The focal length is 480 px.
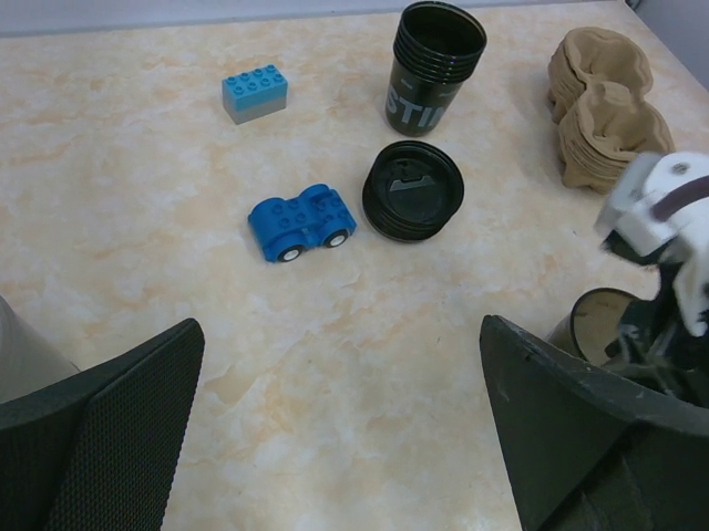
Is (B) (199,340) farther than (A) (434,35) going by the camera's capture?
No

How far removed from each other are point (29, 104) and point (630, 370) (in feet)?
1.933

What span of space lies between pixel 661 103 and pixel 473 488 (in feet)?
2.049

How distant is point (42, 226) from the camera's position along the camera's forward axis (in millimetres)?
427

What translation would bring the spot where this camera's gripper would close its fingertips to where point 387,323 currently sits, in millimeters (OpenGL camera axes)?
(34, -34, -296)

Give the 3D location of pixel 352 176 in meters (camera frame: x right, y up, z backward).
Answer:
(-0.002, 0.097, -0.523)

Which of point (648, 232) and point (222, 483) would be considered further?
point (222, 483)

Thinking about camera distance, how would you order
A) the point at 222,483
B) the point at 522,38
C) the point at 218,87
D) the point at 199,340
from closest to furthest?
the point at 199,340, the point at 222,483, the point at 218,87, the point at 522,38

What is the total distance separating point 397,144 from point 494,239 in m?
0.150

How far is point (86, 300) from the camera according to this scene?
40.2 cm

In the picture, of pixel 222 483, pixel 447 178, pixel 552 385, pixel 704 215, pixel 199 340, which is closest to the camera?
pixel 552 385

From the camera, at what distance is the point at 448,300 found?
0.469 metres

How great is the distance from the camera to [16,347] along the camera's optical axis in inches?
9.72

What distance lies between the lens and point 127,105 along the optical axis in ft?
1.684

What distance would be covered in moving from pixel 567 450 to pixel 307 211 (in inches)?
14.66

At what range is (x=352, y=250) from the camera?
0.477m

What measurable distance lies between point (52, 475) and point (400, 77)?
495 millimetres

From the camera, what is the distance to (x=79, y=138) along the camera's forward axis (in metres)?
0.481

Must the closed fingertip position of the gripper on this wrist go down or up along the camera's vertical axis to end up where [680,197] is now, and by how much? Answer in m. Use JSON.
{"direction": "up", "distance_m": 0.048}

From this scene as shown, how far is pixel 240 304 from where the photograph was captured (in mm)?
427

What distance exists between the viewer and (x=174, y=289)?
422 mm

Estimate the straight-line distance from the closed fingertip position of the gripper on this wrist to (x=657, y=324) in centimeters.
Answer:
17.4

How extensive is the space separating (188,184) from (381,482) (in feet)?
1.091

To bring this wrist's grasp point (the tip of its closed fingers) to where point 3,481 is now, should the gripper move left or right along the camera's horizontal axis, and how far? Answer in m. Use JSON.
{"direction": "left", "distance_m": 0.041}

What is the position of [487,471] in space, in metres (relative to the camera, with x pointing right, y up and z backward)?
(0.110, -0.171, -0.397)

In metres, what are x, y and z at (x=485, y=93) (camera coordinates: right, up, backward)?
(0.173, 0.228, -0.635)

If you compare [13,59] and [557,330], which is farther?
[13,59]
